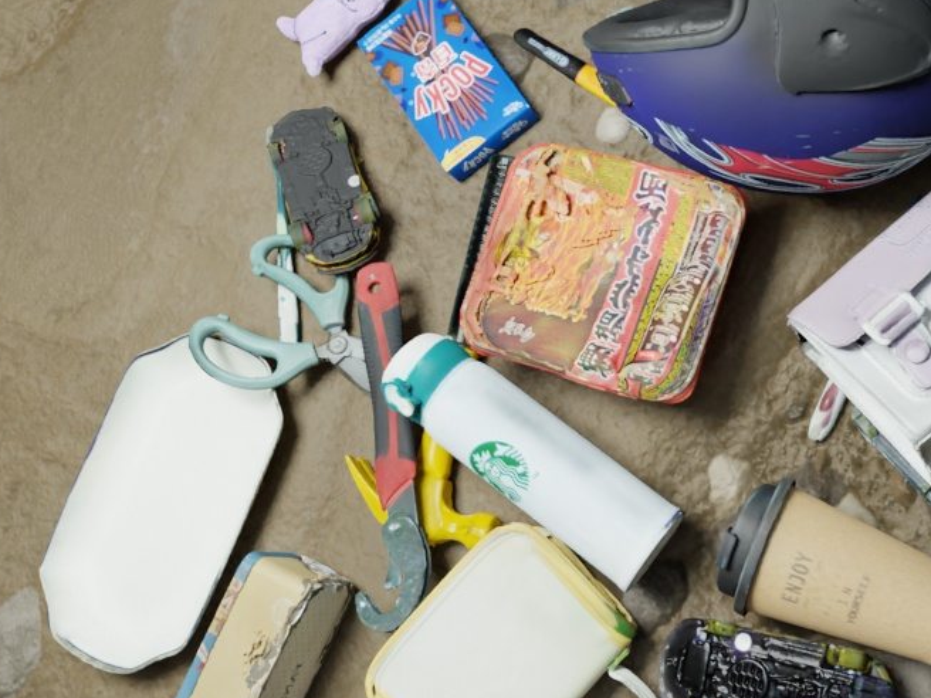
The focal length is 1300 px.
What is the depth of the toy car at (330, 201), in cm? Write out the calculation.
Edges: (299, 110), (349, 271)
Actual size across the view ≈ 13.7 cm
Apparent size = √((349 − 299)² + (271 − 110)²) = 169 px
Depth = focal length × actual size / apparent size = 1300 × 13.7 / 169 = 105.4 cm
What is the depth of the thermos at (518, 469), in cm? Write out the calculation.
Edges: (399, 348), (658, 553)
Actual size across the view ≈ 22.7 cm
Apparent size = √((658 − 399)² + (553 − 348)²) = 330 px
Depth = focal length × actual size / apparent size = 1300 × 22.7 / 330 = 89.4 cm
